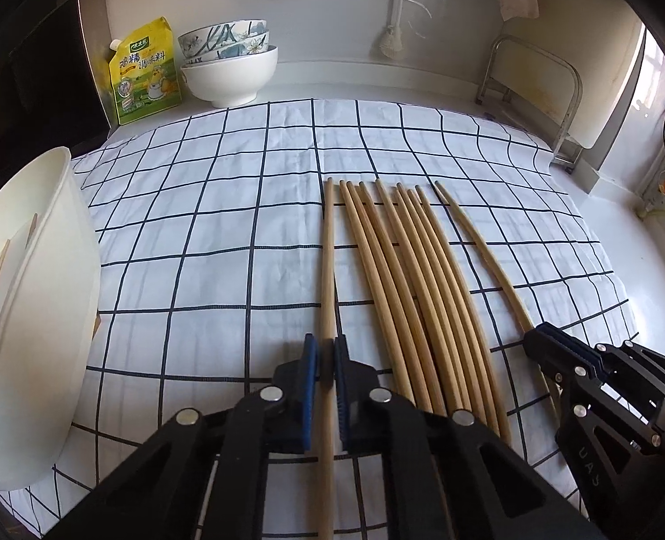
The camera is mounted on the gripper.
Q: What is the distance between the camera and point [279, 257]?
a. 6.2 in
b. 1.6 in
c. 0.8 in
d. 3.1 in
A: a.
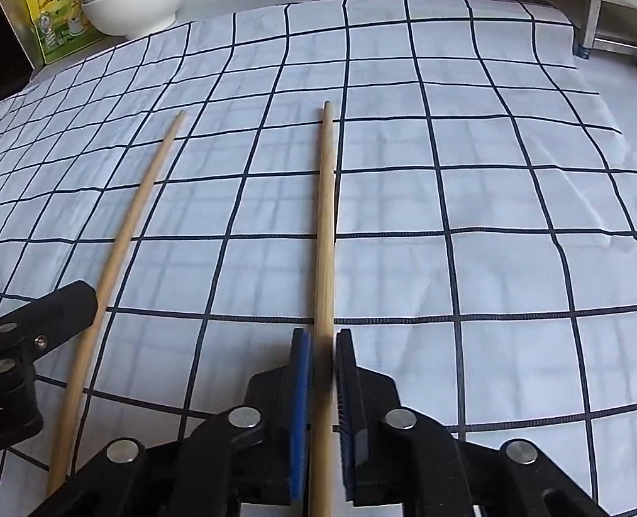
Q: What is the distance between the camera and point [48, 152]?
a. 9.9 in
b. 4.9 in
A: a.
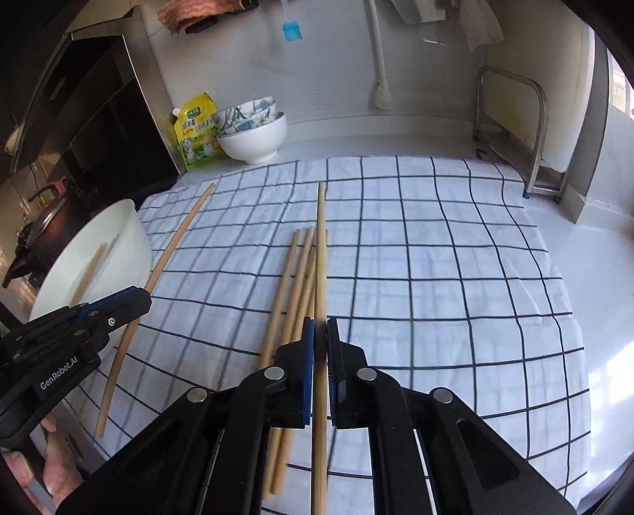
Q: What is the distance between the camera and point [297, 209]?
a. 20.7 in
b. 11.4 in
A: b.
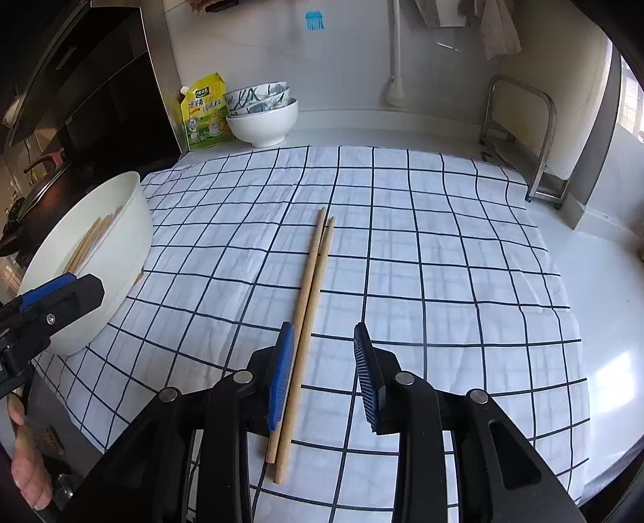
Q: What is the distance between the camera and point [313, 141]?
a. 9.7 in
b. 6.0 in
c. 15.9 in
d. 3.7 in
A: c.
